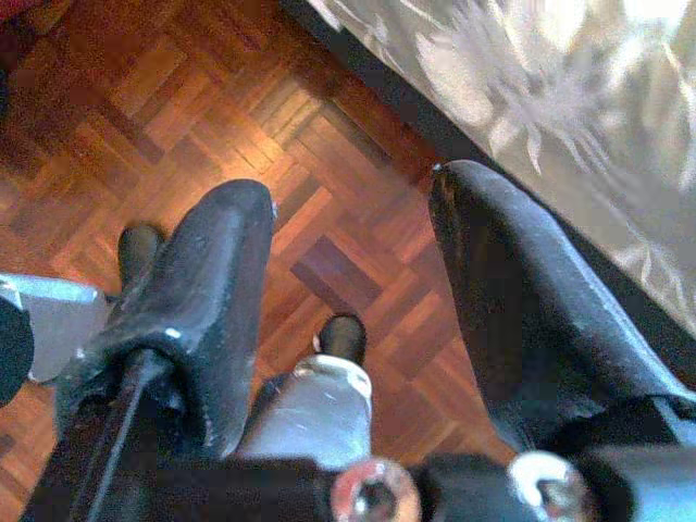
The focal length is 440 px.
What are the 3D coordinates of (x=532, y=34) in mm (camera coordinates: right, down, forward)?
(120, -142, 273)

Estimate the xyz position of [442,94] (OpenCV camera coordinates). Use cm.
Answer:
(9.4, -15.6, 41.0)

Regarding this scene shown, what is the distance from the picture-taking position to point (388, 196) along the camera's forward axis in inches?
25.97

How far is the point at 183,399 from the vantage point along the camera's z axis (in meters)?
0.062

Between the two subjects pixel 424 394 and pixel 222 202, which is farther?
pixel 424 394

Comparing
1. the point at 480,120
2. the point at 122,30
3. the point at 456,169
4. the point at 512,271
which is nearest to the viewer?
the point at 512,271

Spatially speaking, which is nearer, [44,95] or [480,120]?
[480,120]

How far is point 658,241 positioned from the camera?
357mm

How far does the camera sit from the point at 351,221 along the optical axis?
2.183ft

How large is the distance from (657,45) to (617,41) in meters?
0.020

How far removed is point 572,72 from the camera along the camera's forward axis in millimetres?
275

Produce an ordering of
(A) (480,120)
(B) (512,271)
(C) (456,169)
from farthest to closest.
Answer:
(A) (480,120) > (C) (456,169) > (B) (512,271)

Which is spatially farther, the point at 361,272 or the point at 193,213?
the point at 361,272

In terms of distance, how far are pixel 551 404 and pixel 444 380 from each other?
25.96 inches

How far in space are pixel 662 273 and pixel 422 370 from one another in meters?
0.375

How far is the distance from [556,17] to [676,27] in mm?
62

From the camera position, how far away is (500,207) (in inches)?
2.77

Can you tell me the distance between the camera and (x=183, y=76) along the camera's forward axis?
25.51 inches

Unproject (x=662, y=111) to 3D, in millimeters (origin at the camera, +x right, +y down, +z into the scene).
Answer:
(195, -90, 261)

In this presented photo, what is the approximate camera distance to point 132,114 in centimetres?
65.3

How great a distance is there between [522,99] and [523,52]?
0.047m

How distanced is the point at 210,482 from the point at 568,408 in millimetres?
46

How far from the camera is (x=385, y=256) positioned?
66.9 centimetres
